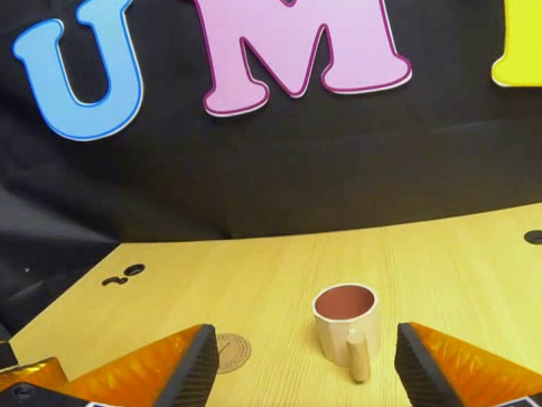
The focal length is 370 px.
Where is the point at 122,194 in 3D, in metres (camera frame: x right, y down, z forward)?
(-0.346, -0.018, 0.792)

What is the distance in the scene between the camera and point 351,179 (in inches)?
26.20

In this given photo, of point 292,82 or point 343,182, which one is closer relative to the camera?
point 292,82

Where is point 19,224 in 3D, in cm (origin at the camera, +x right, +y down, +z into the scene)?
(-68.7, 8.2, 81.2)

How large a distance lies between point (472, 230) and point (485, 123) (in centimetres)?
22.9

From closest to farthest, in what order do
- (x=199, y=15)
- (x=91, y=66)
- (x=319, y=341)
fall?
(x=319, y=341) < (x=199, y=15) < (x=91, y=66)

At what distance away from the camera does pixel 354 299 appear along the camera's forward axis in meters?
0.430

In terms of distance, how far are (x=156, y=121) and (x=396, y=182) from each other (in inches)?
18.68

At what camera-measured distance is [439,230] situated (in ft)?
2.121

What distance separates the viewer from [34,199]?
2.642ft

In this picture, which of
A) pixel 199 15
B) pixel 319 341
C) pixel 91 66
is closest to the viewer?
pixel 319 341

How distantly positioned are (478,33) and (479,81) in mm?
97

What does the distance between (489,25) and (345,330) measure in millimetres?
575

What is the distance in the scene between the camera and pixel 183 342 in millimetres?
136

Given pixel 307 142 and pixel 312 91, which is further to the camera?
pixel 307 142

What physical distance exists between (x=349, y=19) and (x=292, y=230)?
0.491m

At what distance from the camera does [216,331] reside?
53.3 centimetres

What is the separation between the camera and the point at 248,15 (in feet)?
1.676

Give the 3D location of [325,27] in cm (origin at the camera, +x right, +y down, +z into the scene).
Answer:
(8.3, -31.6, 50.8)

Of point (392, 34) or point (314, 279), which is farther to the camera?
point (314, 279)

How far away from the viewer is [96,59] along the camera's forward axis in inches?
22.68

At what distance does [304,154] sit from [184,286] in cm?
37.0

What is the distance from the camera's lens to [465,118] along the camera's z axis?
55.7cm
